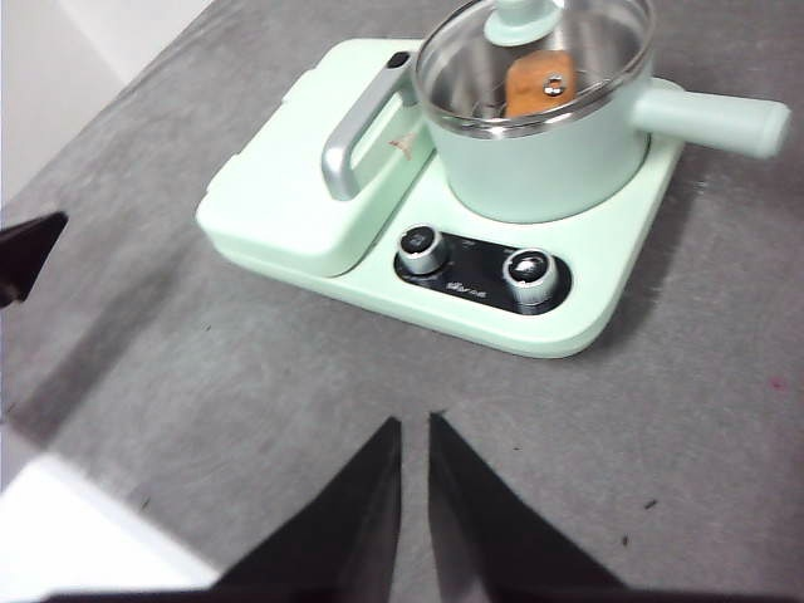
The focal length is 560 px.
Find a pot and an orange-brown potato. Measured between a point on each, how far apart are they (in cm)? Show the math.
Pot: at (554, 151), depth ≈ 34.9 cm
Orange-brown potato: at (540, 87), depth ≈ 35.4 cm
Offset across the image ≈ 4.2 cm
Depth offset = 35.4 - 34.9 = 0.5 cm
Distance = √(offset across the image² + depth offset²) = √(4.2² + 0.5²) = 4.2 cm
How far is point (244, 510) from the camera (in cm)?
40.7
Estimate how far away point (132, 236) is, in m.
0.646
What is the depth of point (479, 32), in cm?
38.5
